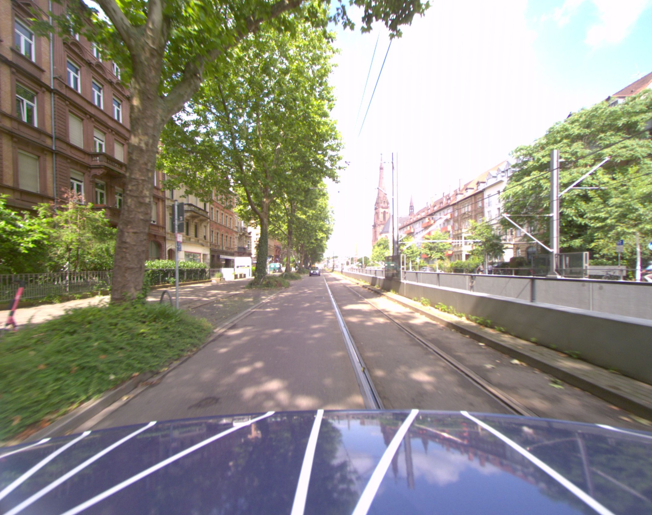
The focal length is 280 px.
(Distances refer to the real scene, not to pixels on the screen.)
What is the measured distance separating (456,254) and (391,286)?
51.0m

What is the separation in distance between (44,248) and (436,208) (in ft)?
254

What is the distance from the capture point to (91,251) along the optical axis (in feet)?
48.5

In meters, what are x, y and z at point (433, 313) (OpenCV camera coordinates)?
(3.35, 1.75, 8.70)

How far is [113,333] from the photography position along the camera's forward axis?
4372mm

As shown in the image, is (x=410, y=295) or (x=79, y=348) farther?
(x=410, y=295)

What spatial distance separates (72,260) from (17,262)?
14.9ft

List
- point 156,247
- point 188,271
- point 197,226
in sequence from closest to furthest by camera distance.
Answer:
point 188,271
point 156,247
point 197,226

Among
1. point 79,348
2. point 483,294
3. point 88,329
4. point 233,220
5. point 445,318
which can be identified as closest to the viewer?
point 79,348

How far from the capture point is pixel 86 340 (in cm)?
410

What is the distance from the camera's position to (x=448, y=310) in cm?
783

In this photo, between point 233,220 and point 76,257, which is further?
point 233,220

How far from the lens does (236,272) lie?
33.0 m

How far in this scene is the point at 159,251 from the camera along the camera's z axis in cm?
2841

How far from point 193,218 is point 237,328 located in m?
31.2

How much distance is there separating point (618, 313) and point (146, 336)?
1569 centimetres

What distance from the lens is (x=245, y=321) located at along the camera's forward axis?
28.3 feet

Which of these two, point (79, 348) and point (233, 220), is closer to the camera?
point (79, 348)

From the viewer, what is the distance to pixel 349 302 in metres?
12.3

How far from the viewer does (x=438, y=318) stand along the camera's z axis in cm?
779

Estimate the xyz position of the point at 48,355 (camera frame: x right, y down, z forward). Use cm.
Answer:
(-402, 142, 391)

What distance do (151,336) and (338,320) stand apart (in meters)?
4.97

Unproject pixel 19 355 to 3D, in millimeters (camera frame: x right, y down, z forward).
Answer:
(-4270, 1365, 3755)
